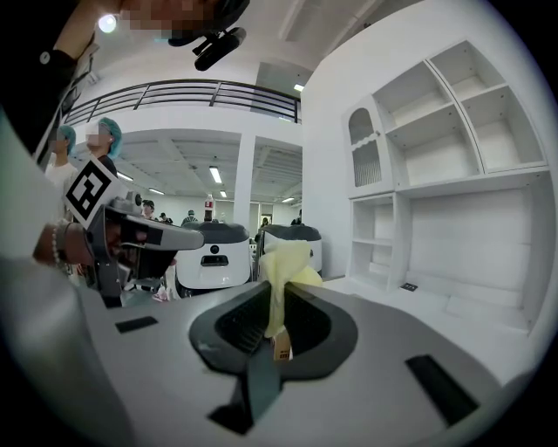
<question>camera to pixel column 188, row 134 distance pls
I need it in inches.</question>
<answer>61.1in</answer>
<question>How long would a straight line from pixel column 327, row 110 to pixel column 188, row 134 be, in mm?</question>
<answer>1982mm</answer>
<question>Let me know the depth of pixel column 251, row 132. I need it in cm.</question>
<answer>170.2cm</answer>
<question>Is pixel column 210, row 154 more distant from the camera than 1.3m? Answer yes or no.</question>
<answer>yes</answer>
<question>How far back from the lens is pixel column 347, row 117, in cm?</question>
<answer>73.8cm</answer>
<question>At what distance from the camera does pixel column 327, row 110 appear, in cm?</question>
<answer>133.5cm</answer>
